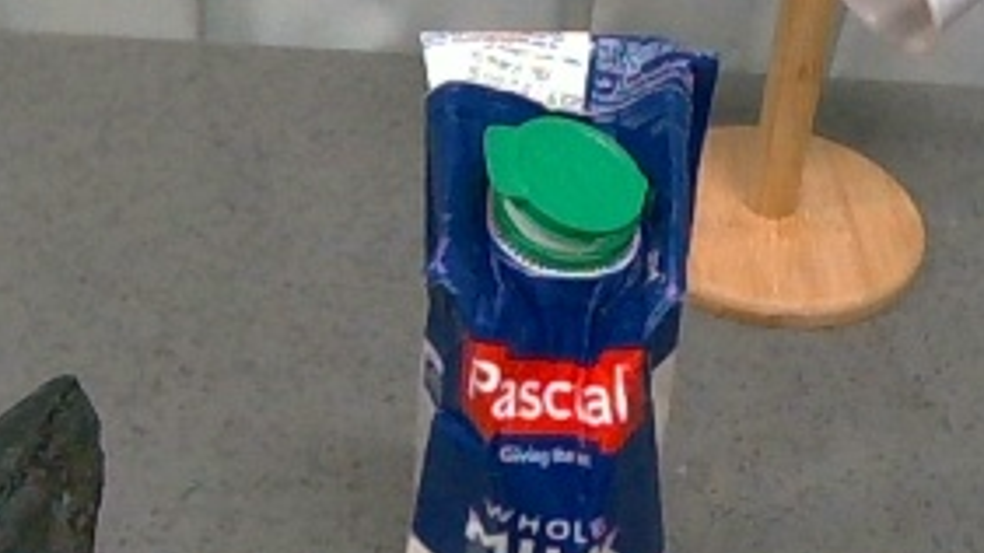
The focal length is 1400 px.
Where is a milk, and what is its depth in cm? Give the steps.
Pixel: (537, 477)
Endpoints: (425, 410), (659, 425)
Apparent size = sqrt((659 - 425)^2 + (425 - 410)^2) = 234 px
Actual size ≈ 4.9 cm
Depth = focal length * actual size / apparent size = 1400 * 4.9 / 234 = 29.3 cm
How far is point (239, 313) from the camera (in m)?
0.541
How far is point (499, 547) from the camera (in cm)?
29.3
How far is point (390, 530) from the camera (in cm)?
45.4
